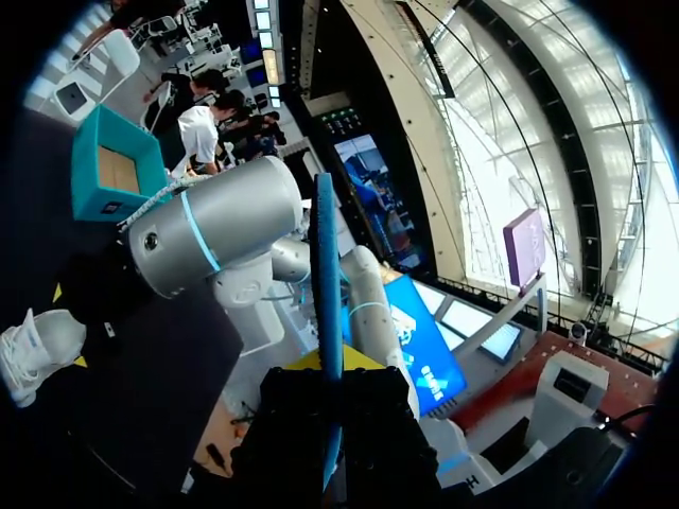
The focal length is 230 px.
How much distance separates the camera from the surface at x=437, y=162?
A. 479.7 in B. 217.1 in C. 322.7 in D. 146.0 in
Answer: B. 217.1 in
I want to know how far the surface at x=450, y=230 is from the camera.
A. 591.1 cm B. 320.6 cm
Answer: A. 591.1 cm
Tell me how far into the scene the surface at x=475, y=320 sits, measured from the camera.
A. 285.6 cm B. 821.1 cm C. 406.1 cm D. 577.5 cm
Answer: A. 285.6 cm
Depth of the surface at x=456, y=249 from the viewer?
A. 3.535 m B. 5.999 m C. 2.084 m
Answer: B. 5.999 m
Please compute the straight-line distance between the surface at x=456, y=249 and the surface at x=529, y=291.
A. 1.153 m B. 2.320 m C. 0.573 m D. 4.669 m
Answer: D. 4.669 m
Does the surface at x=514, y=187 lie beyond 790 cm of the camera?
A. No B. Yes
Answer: A. No
